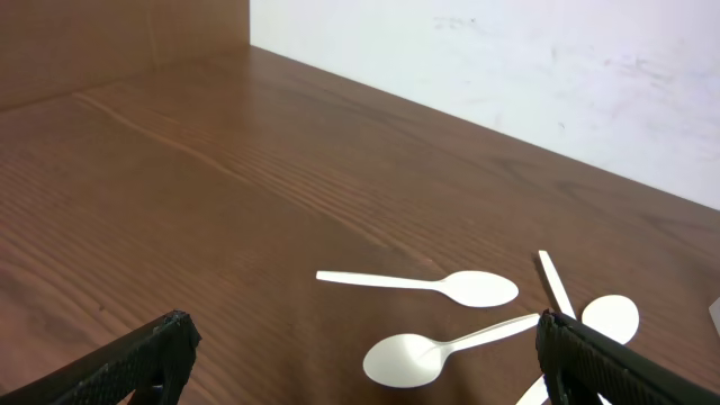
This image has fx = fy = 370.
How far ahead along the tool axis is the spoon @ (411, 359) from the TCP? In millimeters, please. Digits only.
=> 107
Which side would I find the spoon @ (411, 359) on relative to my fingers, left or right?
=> right
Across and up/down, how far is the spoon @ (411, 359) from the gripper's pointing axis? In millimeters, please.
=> right: 34 / down: 135
